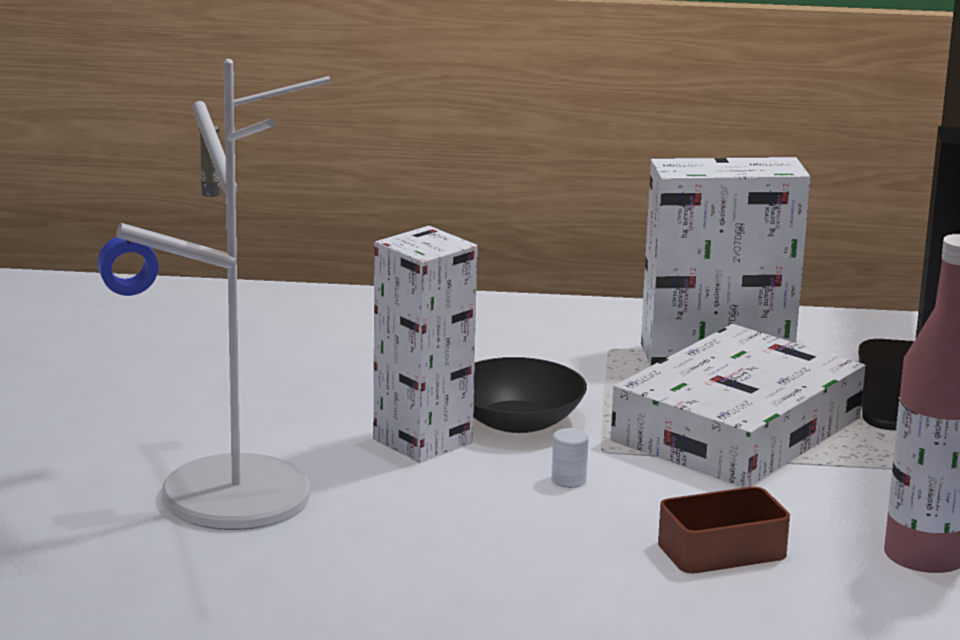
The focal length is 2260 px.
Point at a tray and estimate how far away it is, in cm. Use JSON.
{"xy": [723, 529], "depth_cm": 199.0}
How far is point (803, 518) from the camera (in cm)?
210.0
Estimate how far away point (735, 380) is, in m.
2.236
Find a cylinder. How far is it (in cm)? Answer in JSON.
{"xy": [569, 457], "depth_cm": 213.3}
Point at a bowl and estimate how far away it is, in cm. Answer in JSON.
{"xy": [524, 393], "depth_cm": 232.2}
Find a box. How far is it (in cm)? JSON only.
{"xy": [722, 249], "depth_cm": 236.9}
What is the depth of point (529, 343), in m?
2.467
